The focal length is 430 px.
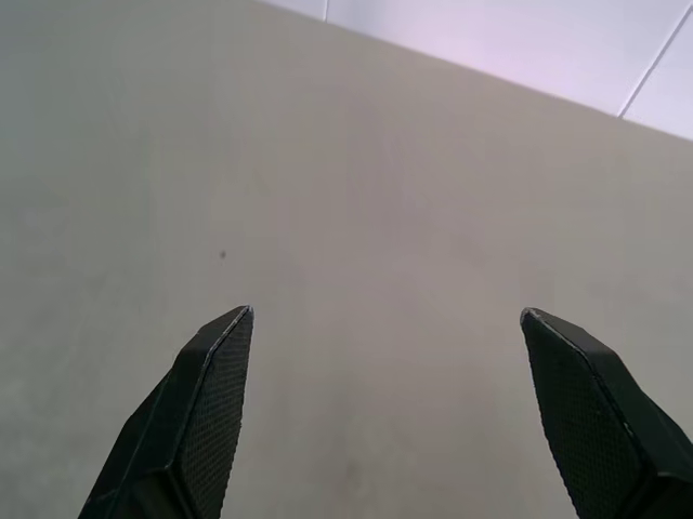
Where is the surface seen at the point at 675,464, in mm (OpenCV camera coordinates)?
(47, 29, 59)

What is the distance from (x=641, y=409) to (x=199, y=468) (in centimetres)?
7.1

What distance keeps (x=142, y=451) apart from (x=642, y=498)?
74 millimetres

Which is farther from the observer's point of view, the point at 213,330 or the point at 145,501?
the point at 213,330

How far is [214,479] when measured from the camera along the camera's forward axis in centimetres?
7.3

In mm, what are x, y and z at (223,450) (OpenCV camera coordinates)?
(-21, 35, 78)

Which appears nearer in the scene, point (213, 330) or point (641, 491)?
point (641, 491)

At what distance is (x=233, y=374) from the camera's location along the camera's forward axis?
0.287ft

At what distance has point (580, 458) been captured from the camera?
0.247 ft

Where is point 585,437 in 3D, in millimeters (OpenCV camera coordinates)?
(43, 32, 74)

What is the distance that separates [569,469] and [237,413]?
65 mm

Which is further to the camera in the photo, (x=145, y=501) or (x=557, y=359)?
(x=557, y=359)

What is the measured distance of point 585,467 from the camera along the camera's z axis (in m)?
0.074

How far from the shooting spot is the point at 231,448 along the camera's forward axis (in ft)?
0.269

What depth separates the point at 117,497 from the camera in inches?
2.25

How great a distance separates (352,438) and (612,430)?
113 mm

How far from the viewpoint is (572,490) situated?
78mm

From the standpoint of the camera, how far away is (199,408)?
70mm

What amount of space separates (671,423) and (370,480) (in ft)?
0.367

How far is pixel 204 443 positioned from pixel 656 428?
7.1 cm

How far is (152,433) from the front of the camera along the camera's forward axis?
0.065m
